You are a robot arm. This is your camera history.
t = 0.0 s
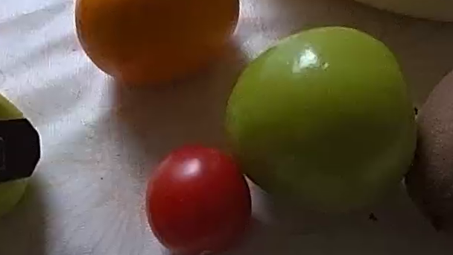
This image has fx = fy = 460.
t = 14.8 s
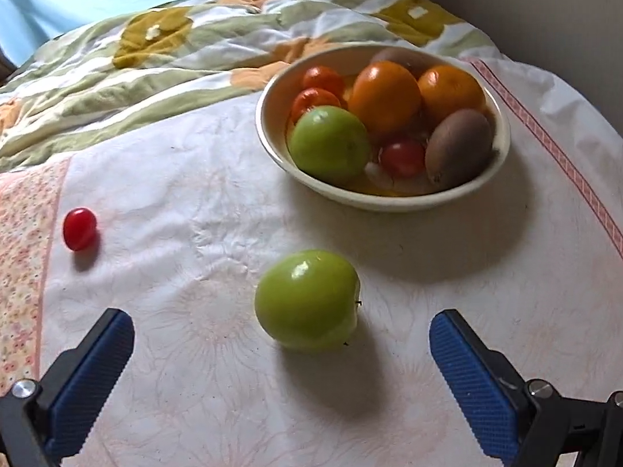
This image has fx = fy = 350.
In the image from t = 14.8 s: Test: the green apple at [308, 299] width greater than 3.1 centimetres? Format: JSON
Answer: {"answer": true}
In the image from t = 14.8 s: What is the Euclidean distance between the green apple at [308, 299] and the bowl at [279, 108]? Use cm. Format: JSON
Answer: {"answer_cm": 18.0}
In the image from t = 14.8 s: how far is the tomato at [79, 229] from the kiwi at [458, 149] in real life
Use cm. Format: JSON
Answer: {"answer_cm": 28.1}
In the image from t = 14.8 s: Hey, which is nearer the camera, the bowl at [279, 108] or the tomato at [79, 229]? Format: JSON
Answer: {"answer": "tomato"}
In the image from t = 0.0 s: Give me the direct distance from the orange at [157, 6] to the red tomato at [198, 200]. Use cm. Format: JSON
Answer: {"answer_cm": 6.4}
